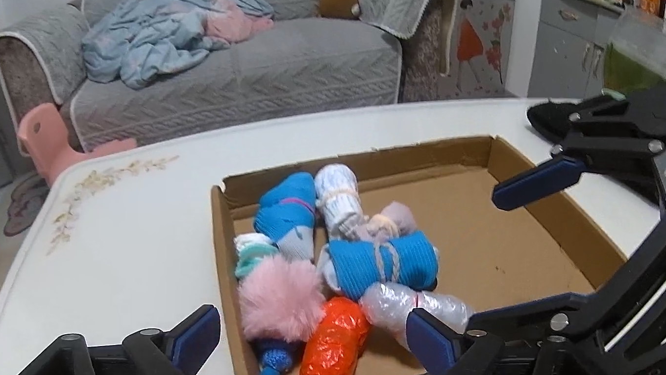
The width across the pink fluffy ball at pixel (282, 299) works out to 57 mm.
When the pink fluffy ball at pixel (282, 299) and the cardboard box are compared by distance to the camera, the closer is the pink fluffy ball.
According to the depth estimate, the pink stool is 833 mm from the camera.
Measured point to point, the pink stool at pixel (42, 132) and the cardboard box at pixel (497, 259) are 1138 mm apart.
